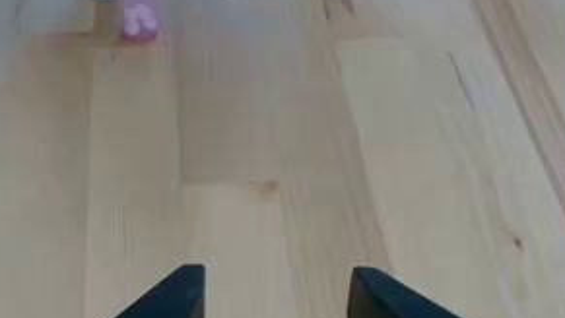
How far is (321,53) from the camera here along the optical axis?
0.374 metres

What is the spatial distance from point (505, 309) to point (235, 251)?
12.5 cm

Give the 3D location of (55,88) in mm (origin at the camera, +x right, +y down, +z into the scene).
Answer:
(-127, -39, 340)

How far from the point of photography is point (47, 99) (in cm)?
33.5

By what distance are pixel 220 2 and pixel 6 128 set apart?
15.1 centimetres

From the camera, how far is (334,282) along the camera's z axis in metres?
0.289

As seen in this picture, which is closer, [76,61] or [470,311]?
[470,311]

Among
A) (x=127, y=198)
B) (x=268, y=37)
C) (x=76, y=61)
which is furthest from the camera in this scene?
(x=268, y=37)

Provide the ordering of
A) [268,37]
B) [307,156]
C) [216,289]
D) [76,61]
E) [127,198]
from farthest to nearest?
[268,37] > [76,61] > [307,156] > [127,198] > [216,289]

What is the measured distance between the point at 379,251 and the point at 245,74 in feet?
0.417

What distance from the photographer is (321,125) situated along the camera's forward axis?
343 mm

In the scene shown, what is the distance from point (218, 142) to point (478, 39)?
175mm

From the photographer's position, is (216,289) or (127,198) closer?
(216,289)

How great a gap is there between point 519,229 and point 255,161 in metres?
0.133

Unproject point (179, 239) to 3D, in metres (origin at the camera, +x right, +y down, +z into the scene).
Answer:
(-0.049, 0.038, 0.294)

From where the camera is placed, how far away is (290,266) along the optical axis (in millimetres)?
291

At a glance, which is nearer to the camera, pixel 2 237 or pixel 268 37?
pixel 2 237

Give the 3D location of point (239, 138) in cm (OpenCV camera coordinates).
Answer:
(-2.3, -1.1, 33.2)

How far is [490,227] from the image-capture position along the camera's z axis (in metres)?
0.314

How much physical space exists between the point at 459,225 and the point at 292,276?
87 mm

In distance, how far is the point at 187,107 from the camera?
0.341 meters

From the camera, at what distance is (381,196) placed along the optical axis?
0.319 m

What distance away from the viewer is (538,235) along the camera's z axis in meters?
0.314
